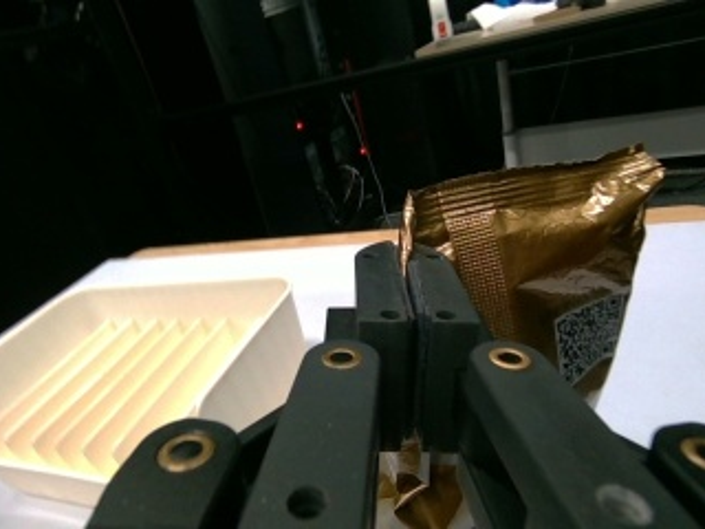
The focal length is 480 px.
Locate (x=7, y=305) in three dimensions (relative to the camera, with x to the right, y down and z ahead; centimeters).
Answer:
(-86.9, 10.3, 120.6)

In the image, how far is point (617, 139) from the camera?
1.51m

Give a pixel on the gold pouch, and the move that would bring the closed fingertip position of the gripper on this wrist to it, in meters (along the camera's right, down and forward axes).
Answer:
(540, 265), offset (0.037, -0.006, 0.005)

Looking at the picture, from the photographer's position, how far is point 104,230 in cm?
144.1

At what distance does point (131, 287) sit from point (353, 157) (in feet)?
5.92

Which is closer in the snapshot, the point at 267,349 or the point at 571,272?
the point at 571,272

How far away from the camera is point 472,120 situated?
1957 mm

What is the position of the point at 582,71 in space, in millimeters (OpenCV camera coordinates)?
(778, -652, 1601)

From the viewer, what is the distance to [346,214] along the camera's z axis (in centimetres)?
205.3

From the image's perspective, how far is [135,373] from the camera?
0.33m

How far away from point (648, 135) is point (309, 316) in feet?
4.87

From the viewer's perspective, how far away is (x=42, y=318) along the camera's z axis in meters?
0.39

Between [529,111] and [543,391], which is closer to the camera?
[543,391]

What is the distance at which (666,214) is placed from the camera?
0.45m

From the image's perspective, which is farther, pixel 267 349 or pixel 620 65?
pixel 620 65

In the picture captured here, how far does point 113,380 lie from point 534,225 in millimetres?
321

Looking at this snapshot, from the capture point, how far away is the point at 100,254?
142.8 centimetres

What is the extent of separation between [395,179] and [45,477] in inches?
72.08
